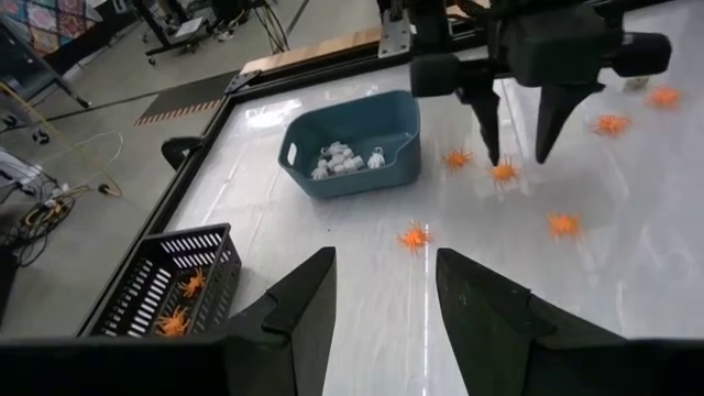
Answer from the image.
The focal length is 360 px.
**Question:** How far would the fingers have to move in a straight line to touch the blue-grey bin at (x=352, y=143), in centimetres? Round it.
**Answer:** 35 centimetres

